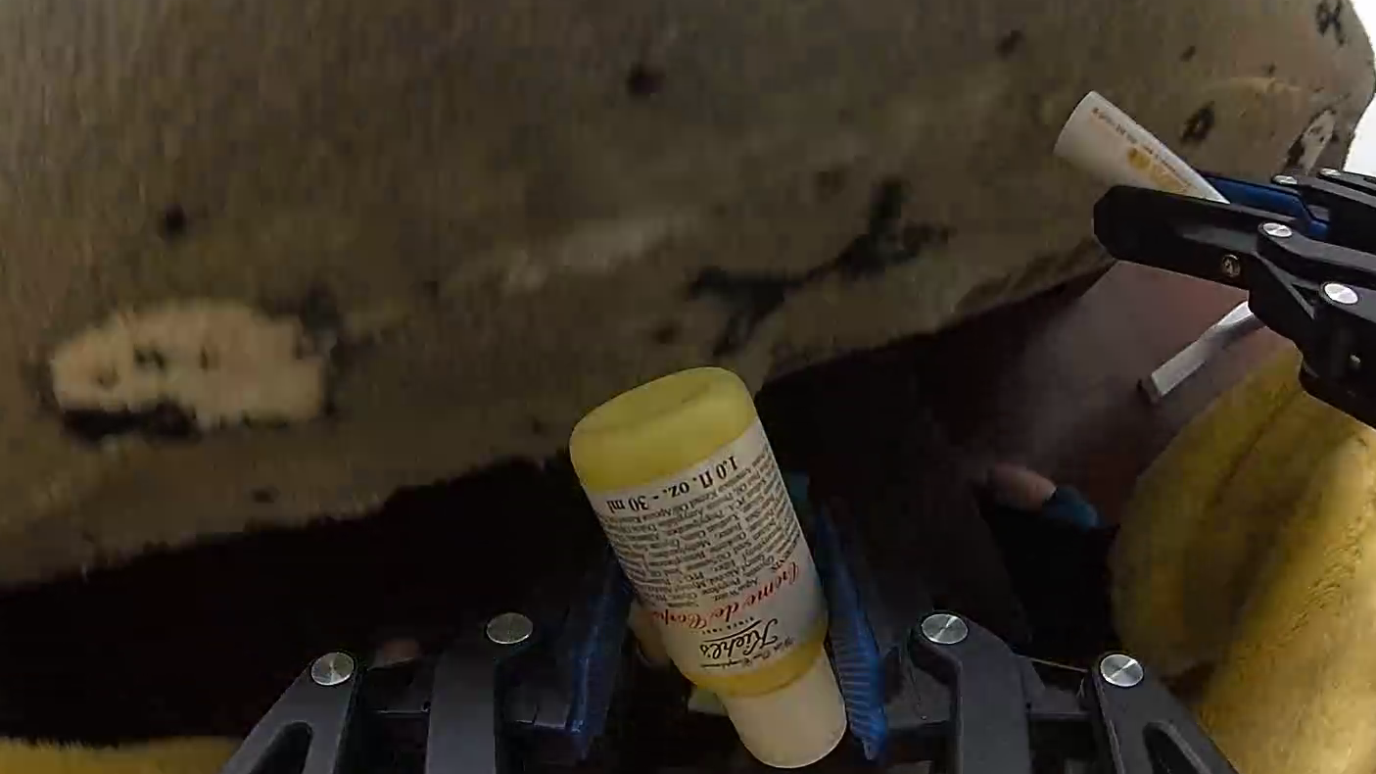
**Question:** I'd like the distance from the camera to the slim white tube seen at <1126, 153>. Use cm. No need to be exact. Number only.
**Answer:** 12

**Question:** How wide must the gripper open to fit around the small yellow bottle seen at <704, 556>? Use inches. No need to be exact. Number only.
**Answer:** 1

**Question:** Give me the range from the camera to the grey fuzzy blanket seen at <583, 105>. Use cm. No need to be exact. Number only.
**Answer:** 11

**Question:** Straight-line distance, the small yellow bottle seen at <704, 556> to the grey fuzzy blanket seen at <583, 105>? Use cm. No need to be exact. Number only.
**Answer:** 8

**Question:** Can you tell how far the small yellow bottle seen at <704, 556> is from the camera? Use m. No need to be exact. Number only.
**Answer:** 0.09

